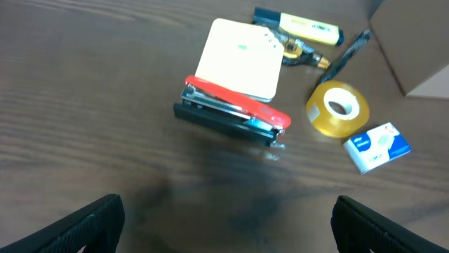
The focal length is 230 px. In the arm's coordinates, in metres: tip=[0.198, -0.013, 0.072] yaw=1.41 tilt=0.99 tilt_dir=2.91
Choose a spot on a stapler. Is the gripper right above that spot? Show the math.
Stapler: at (212, 106)
Going straight down, the gripper lands at: (211, 230)
Offset right in the picture ≈ -0.005 m
Offset up in the picture ≈ 0.098 m
Picture right, in the arm's axes = (cos(yaw), sin(yaw)) = (cos(1.41), sin(1.41)) = (0.160, 0.987)
Picture up, in the arm's axes = (-sin(yaw), cos(yaw)) = (-0.987, 0.160)
Move = offset right · picture right + offset up · picture up = -0.005 · (0.160, 0.987) + 0.098 · (-0.987, 0.160) = (-0.098, 0.011) m
Target = tip + move = (0.198, -0.013) + (-0.098, 0.011) = (0.100, -0.002) m
Distance to move = √((-0.098)² + 0.011²) = 0.099 m
Lined up (within 0.02 m)? 0.099 ≥ 0.02, so no
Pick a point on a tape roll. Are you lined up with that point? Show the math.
Tape roll: at (337, 125)
Going straight down, the gripper lands at: (211, 230)
Offset right in the picture ≈ 0.110 m
Offset up in the picture ≈ 0.089 m
Picture right, in the arm's axes = (cos(yaw), sin(yaw)) = (cos(1.41), sin(1.41)) = (0.160, 0.987)
Picture up, in the arm's axes = (-sin(yaw), cos(yaw)) = (-0.987, 0.160)
Move = offset right · picture right + offset up · picture up = 0.110 · (0.160, 0.987) + 0.089 · (-0.987, 0.160) = (-0.070, 0.123) m
Target = tip + move = (0.198, -0.013) + (-0.070, 0.123) = (0.128, 0.110) m
Distance to move = √((-0.070)² + 0.123²) = 0.142 m
Lined up (within 0.02 m)? 0.142 ≥ 0.02, so no
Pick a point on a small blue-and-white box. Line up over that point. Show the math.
Small blue-and-white box: at (379, 145)
Going straight down, the gripper lands at: (211, 230)
Offset right in the picture ≈ 0.146 m
Offset up in the picture ≈ 0.071 m
Picture right, in the arm's axes = (cos(yaw), sin(yaw)) = (cos(1.41), sin(1.41)) = (0.160, 0.987)
Picture up, in the arm's axes = (-sin(yaw), cos(yaw)) = (-0.987, 0.160)
Move = offset right · picture right + offset up · picture up = 0.146 · (0.160, 0.987) + 0.071 · (-0.987, 0.160) = (-0.047, 0.155) m
Target = tip + move = (0.198, -0.013) + (-0.047, 0.155) = (0.151, 0.142) m
Distance to move = √((-0.047)² + 0.155²) = 0.162 m
Lined up before moving (within 0.02 m)? 0.162 ≥ 0.02, so no
